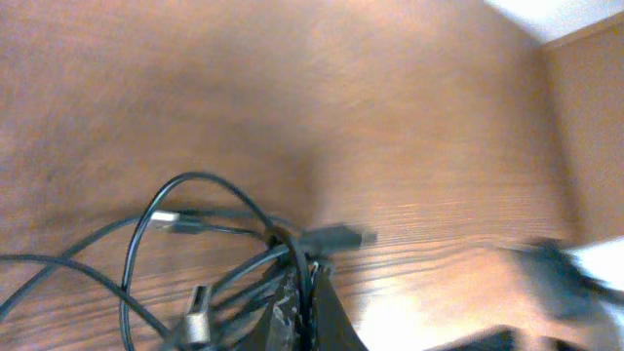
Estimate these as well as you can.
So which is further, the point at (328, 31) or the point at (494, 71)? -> point at (494, 71)
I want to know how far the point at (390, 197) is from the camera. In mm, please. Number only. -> 301
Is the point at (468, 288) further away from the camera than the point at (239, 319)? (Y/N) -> Y
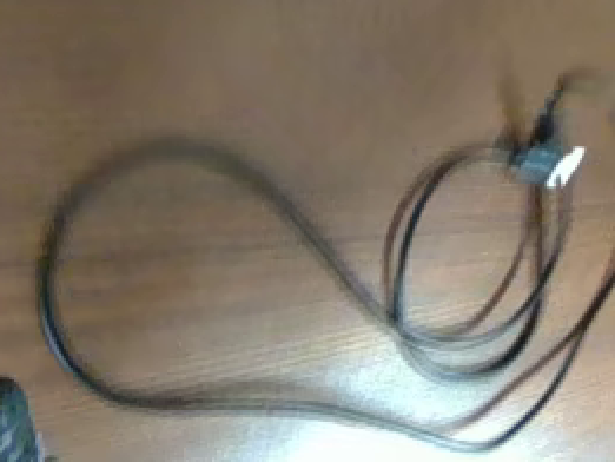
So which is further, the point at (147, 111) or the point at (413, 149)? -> point at (413, 149)
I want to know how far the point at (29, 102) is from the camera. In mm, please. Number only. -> 242
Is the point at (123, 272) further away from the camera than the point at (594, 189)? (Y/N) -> N
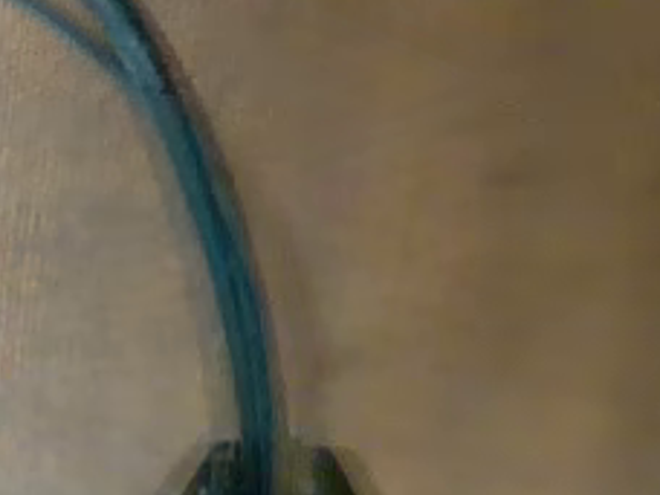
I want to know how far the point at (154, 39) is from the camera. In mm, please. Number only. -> 219
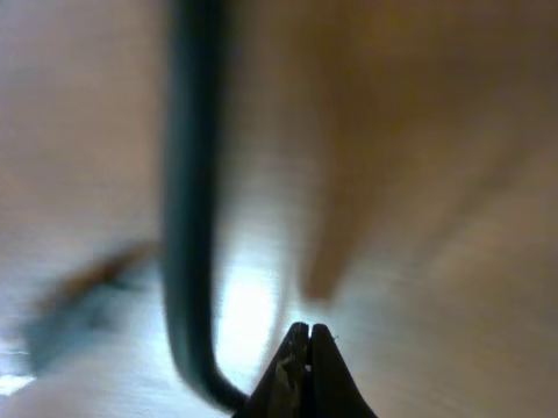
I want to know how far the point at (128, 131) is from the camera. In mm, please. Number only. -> 87
